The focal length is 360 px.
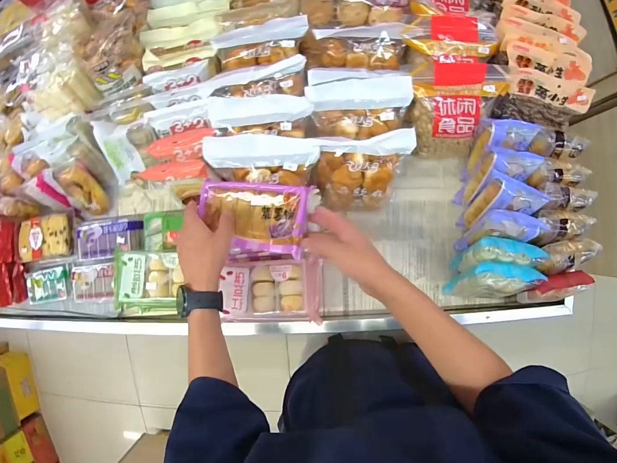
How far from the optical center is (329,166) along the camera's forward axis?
0.595 m

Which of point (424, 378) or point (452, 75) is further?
point (452, 75)

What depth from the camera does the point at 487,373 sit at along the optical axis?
1.248 ft

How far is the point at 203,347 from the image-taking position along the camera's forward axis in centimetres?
42.0

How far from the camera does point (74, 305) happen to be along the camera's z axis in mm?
724

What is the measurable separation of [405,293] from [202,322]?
0.260 m

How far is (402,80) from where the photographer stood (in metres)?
0.516

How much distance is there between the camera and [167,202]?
2.442ft

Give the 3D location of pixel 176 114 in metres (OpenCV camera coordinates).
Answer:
(-0.240, -0.214, 0.585)

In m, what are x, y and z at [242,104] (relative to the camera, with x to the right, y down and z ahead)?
(-0.111, -0.211, 0.555)

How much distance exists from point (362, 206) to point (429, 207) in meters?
0.150

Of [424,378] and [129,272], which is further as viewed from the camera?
[129,272]

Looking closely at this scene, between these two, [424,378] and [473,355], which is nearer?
[473,355]

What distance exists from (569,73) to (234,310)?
30.13 inches

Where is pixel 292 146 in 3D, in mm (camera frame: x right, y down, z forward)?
(-26, -133, 540)

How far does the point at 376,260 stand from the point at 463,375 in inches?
7.38

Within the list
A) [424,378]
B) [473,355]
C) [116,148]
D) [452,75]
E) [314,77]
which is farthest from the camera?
[116,148]

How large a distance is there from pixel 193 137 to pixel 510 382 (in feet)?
2.003

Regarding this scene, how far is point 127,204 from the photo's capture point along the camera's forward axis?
0.743 m

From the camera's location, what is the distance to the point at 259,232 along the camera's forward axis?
56.2 centimetres

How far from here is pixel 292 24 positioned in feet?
1.772

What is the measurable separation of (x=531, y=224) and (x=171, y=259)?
628 mm

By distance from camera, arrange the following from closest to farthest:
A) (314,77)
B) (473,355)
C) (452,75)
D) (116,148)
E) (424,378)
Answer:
(473,355)
(424,378)
(452,75)
(314,77)
(116,148)
